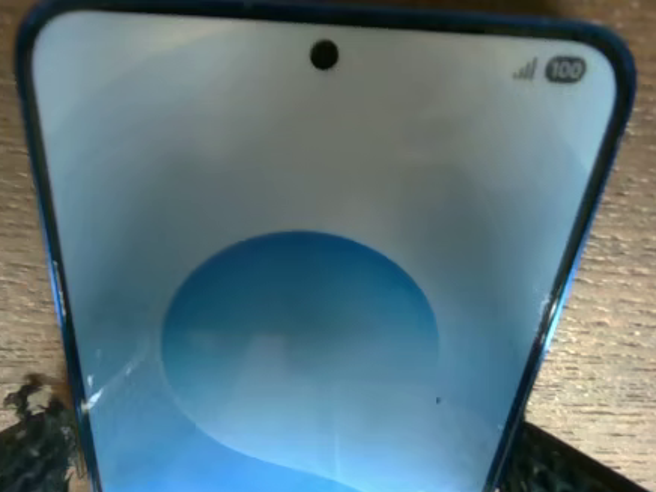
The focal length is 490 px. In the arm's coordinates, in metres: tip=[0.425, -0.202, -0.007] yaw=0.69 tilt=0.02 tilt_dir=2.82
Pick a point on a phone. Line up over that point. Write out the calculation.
Phone: at (324, 166)
Where the gripper would land: (287, 444)
Gap right in the picture ≈ 0.005 m
Gap up in the picture ≈ 0.056 m
Picture right, in the arm's axes = (cos(yaw), sin(yaw)) = (cos(0.69), sin(0.69)) = (0.771, 0.637)
Picture up, in the arm's axes = (-sin(yaw), cos(yaw)) = (-0.637, 0.771)
Move = gap right · picture right + gap up · picture up = 0.005 · (0.771, 0.637) + 0.056 · (-0.637, 0.771) = (-0.032, 0.046) m
New position = tip + move = (0.425, -0.202) + (-0.032, 0.046) = (0.393, -0.156) m
Length of the move = √((-0.032)² + 0.046²) = 0.056 m
Lined up to begin with (within 0.02 m)? 0.056 ≥ 0.02, so no
